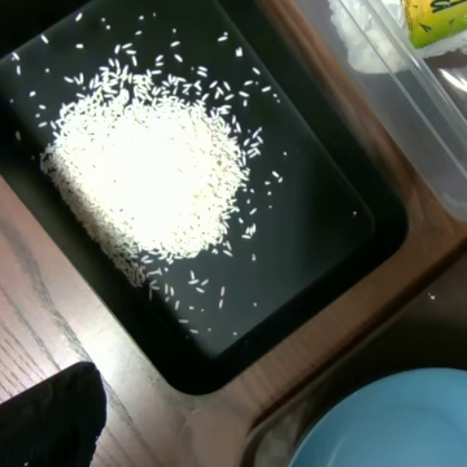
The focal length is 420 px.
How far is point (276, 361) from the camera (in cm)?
30.3
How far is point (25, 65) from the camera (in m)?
0.280
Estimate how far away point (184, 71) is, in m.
0.293
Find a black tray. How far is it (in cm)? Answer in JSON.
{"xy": [332, 226], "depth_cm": 30.9}
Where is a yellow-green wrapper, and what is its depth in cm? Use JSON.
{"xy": [439, 18], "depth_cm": 27.8}
